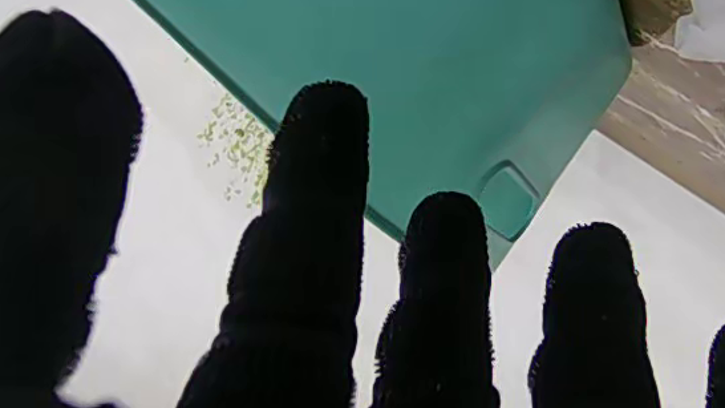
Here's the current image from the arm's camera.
### Can you see whether pixel (352,71) or pixel (175,190) is farther from the camera? Answer in a sentence.
Depth comparison of pixel (352,71) and pixel (175,190): the farther is pixel (175,190).

### Pixel (271,97) is it farther from camera than pixel (685,233)? Return a boolean.
False

### Estimate how far from the lens pixel (529,243) is. Answer in a sentence.
From where the picture was taken, pixel (529,243) is about 25.6in away.

### Given pixel (683,32) and pixel (575,99), return the one closer to the camera. Answer in a sentence.
Of pixel (683,32) and pixel (575,99), the lower depth value goes to pixel (683,32).

